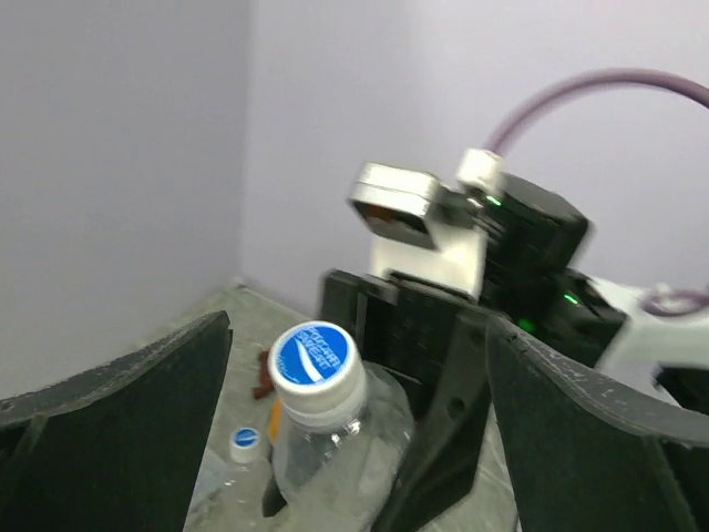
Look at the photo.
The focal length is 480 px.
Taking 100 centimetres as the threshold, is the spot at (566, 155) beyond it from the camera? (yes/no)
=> no
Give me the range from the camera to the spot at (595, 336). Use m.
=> I'd estimate 0.326 metres.
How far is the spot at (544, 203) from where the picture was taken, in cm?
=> Estimated at 28.1 centimetres.
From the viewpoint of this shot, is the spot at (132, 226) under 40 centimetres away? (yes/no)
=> no
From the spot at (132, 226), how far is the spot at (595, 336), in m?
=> It's about 0.698 metres.
